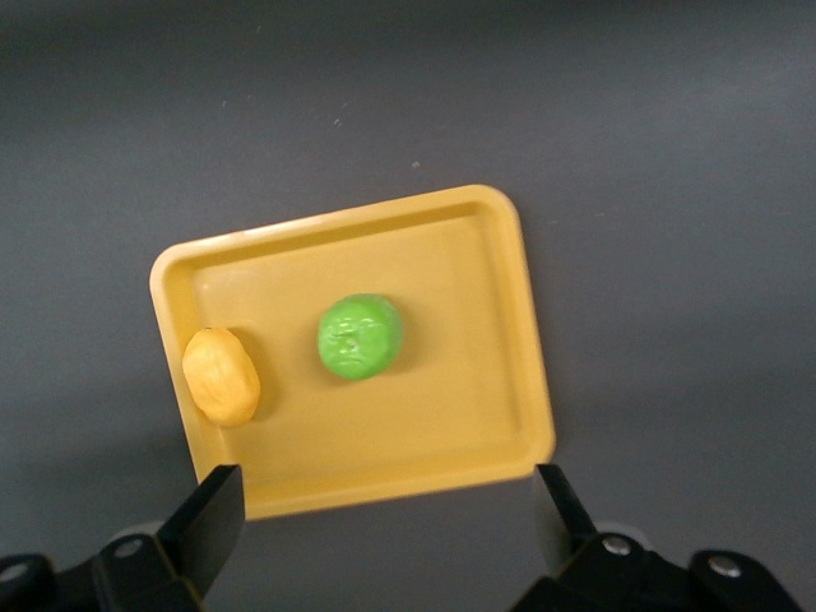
The camera depth at the small yellow-tan oval potato is 407 mm.
Relative to the camera, the tray sits at a depth of 459 mm.
Based on the photo, the length of the small yellow-tan oval potato is estimated at 87 mm.
From the tray at [457, 415] to the small yellow-tan oval potato at [217, 364] it is 216 mm.
Measured across, the small yellow-tan oval potato comes to 53 mm.
